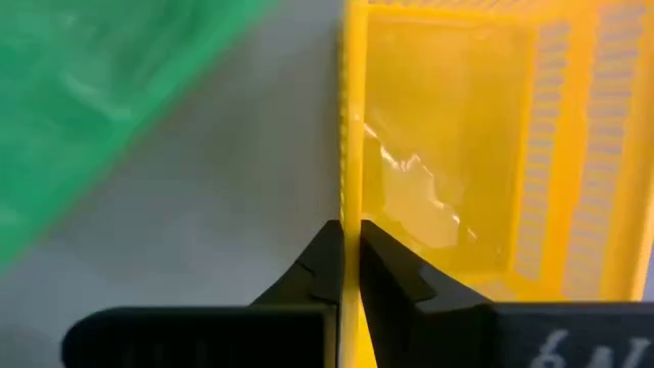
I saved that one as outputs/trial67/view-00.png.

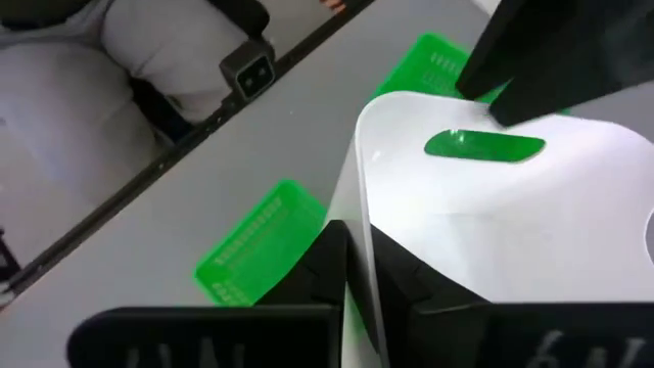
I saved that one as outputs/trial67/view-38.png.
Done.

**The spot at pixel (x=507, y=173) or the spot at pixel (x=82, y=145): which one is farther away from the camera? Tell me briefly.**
It would be the spot at pixel (x=82, y=145).

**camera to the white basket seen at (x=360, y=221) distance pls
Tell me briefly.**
The white basket seen at (x=360, y=221) sits about 9.0 cm away.

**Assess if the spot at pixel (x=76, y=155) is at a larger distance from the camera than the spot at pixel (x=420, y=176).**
yes

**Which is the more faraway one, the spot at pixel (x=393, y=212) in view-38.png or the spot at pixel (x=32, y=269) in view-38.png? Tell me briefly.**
I'd go with the spot at pixel (x=32, y=269) in view-38.png.

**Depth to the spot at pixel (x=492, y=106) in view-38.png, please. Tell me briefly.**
Looks like 11.8 cm.

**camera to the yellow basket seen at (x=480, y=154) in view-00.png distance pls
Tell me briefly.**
Somewhere near 16.6 cm.

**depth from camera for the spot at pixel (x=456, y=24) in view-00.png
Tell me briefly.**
It's roughly 15.3 cm from the lens.

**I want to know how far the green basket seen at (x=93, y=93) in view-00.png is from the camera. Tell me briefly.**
Somewhere near 13.2 cm.

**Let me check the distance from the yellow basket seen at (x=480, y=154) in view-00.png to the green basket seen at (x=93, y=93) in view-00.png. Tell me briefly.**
About 17.5 cm apart.

